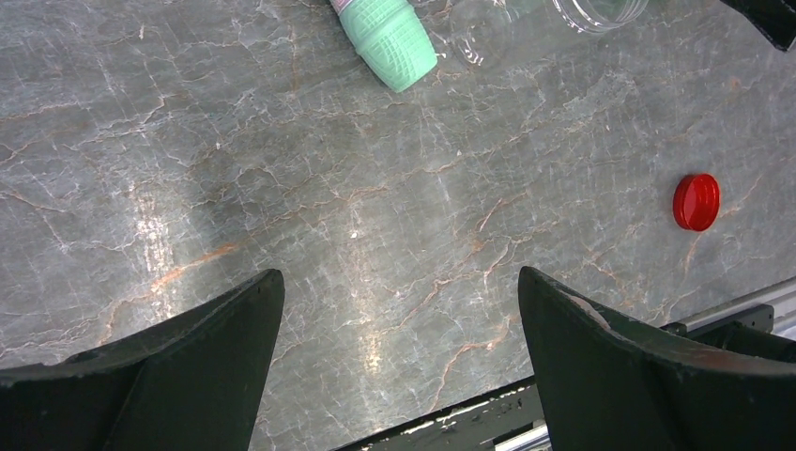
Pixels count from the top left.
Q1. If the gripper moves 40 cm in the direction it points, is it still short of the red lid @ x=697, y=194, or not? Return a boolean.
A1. False

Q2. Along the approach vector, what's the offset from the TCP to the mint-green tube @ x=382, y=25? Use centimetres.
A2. 16.7 cm

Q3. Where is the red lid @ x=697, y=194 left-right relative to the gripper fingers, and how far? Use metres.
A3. 0.328 m right

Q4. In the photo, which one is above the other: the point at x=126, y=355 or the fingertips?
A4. The fingertips

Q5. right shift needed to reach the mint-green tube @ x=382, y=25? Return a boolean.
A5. False

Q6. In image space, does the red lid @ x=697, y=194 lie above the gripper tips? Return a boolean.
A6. True

